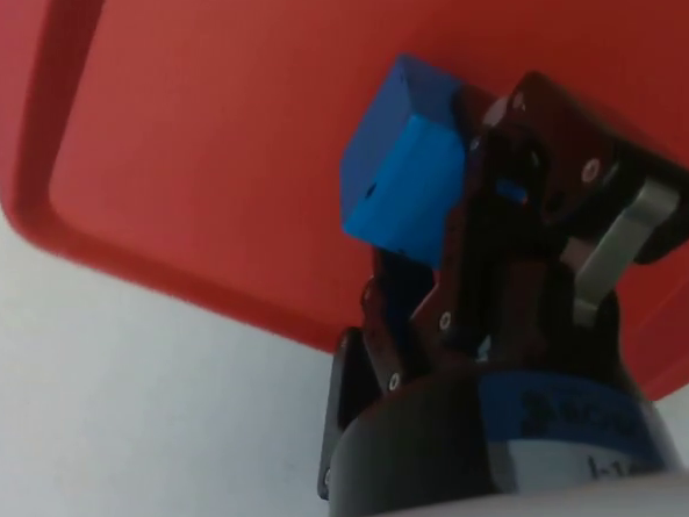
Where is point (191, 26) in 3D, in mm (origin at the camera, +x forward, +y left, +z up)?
(299, 64, 97)

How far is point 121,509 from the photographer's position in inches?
19.74

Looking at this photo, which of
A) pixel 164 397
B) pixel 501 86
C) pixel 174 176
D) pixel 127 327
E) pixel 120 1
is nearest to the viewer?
pixel 120 1

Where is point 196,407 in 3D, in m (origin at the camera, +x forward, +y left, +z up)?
(0.443, 0.092, -0.093)

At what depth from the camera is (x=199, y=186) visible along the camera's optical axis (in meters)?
0.344

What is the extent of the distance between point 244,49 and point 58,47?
74 millimetres

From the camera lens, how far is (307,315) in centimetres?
39.2

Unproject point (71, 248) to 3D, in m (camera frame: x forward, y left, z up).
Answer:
(0.350, 0.135, 0.005)

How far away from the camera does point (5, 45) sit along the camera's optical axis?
0.911ft

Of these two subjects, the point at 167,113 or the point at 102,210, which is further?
the point at 102,210

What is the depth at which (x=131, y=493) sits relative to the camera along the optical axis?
491 millimetres

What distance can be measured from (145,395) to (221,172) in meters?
0.170

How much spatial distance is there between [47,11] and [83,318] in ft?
0.605

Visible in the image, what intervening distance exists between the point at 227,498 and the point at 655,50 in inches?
15.23

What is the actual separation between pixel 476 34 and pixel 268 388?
242mm

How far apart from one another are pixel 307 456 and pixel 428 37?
0.289m

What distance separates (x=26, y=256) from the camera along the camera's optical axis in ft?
1.218

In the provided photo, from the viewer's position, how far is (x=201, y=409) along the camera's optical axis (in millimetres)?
444

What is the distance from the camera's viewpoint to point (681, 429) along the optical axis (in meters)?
0.460

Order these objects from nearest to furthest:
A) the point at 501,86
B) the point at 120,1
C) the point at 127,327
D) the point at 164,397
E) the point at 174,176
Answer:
the point at 120,1, the point at 501,86, the point at 174,176, the point at 127,327, the point at 164,397

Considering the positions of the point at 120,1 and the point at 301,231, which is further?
the point at 301,231

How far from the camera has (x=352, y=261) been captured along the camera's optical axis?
37.2 cm

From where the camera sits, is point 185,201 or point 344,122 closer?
point 344,122
